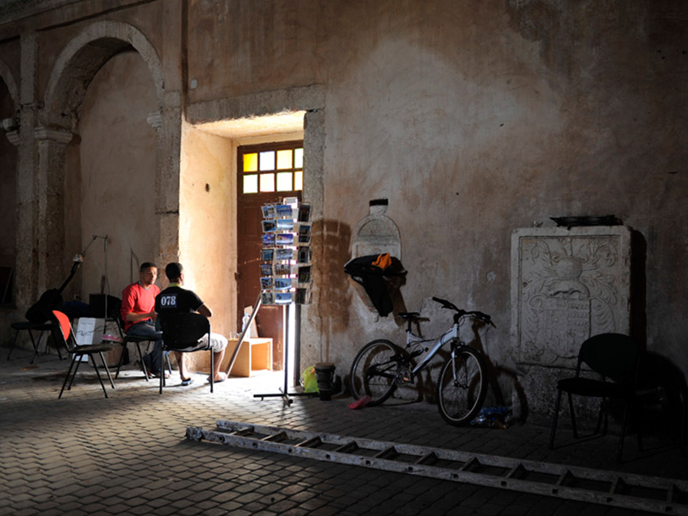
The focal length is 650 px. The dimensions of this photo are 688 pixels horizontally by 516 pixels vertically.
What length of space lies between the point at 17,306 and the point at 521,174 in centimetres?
897

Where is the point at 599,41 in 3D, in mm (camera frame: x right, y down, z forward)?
(2384, -2015, 6036)

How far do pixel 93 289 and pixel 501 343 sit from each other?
7071mm

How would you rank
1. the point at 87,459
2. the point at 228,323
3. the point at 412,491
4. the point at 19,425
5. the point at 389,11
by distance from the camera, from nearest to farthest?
the point at 412,491
the point at 87,459
the point at 19,425
the point at 389,11
the point at 228,323

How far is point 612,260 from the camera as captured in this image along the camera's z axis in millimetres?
5685

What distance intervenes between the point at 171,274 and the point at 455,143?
3702 mm

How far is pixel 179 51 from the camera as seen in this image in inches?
352

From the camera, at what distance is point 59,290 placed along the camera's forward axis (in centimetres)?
1030

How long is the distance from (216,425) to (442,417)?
2106 millimetres

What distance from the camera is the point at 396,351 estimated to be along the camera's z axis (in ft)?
22.8

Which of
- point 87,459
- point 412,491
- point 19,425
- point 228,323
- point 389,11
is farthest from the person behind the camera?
point 228,323

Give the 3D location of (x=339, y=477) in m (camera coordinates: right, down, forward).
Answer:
(-0.03, 1.52, 4.52)

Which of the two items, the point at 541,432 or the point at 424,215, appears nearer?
the point at 541,432

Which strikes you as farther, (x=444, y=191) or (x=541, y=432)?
(x=444, y=191)

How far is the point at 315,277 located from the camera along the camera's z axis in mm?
7768

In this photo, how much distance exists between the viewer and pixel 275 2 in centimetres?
807

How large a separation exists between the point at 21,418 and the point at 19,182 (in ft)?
20.5

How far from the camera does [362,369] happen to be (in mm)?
7341

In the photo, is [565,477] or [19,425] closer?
[565,477]

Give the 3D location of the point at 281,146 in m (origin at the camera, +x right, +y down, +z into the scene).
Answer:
(-0.88, -1.56, 9.20)

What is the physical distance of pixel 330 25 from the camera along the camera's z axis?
25.1 ft

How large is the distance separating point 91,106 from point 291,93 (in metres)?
4.68

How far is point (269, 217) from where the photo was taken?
7498 mm
